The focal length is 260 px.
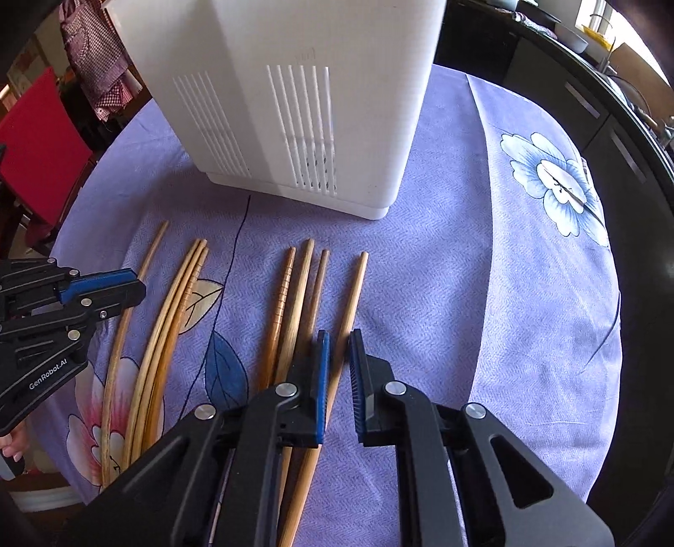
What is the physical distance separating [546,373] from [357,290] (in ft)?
0.441

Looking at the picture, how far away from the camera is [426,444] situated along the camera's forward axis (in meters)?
0.055

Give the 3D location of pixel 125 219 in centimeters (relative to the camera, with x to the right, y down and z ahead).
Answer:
(-17.9, -5.0, 16.4)

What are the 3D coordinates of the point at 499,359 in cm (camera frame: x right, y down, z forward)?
(9.3, 4.6, 12.0)

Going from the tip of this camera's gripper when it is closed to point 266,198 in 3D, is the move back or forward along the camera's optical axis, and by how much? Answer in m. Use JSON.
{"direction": "forward", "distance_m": 0.031}

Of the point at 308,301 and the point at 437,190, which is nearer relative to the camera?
the point at 308,301

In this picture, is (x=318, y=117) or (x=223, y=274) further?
(x=223, y=274)

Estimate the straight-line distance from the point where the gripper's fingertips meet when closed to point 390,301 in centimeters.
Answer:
3.7

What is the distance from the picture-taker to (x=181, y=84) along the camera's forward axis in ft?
0.255

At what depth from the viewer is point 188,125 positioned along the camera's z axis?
107 mm

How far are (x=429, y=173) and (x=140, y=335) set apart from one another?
0.226 metres

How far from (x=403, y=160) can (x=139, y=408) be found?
0.205 m

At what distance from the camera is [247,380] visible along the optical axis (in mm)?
124

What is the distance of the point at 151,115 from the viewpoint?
0.226 metres

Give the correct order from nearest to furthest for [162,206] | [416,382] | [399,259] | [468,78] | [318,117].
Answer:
[318,117] < [416,382] < [399,259] < [162,206] < [468,78]

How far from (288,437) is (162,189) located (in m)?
0.206

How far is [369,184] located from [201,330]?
0.395ft

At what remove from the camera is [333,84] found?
7.0 cm

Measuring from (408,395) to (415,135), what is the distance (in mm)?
189

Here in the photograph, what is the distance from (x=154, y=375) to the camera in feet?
0.398

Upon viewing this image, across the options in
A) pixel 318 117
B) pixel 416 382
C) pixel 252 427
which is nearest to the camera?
pixel 252 427

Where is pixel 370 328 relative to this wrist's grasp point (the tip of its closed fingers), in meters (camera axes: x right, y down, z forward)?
(0.017, -0.011, 0.001)

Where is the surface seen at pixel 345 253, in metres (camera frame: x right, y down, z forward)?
(0.006, -0.014, 0.145)

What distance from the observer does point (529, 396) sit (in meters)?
0.112

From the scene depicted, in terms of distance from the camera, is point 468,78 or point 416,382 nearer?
point 416,382

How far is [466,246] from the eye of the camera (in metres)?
0.143

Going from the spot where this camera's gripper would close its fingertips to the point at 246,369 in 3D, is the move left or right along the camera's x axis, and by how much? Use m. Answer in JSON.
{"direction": "left", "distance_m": 0.048}
